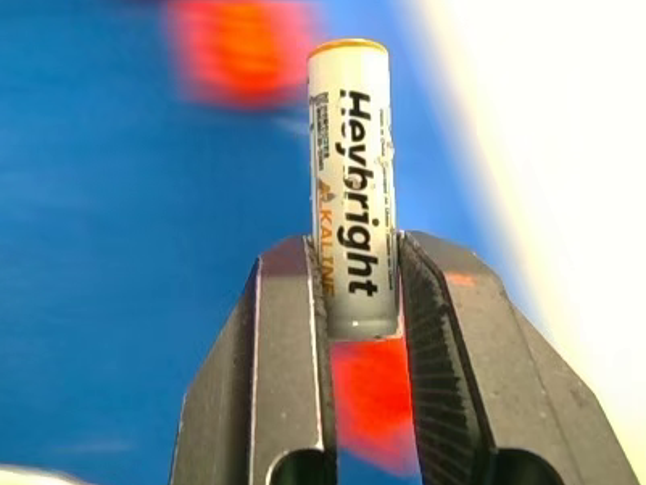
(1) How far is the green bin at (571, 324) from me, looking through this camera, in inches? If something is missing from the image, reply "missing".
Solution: missing
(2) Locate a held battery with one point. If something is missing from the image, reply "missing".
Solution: (347, 184)
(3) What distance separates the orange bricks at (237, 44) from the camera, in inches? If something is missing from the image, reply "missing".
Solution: 8.1 inches.
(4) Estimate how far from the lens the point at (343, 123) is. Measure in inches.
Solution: 3.8 inches.
